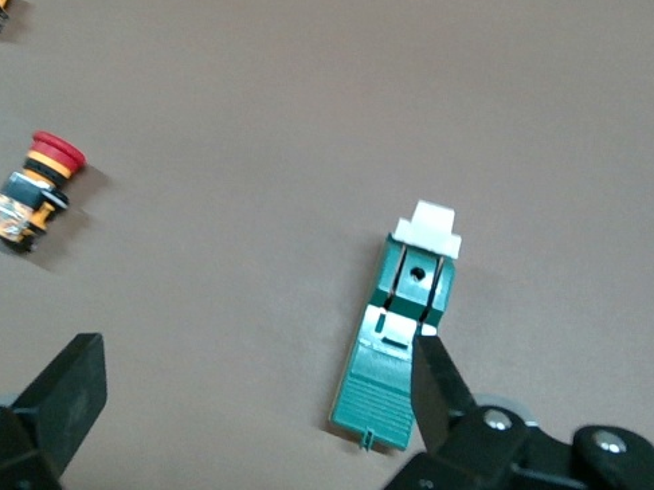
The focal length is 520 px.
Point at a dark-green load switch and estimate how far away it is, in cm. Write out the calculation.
Position in the image: (410, 296)
Opposite edges: (364, 447), (435, 204)
Span in the image = √((435 - 364)² + (447 - 204)²) = 253 px
Real span ≈ 14.3 cm
Distance from the camera = focal length × real span / span in the image = 520 × 14.3 / 253 = 29.4 cm
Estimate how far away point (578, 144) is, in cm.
39.0
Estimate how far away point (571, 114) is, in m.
0.401
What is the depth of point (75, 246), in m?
0.353
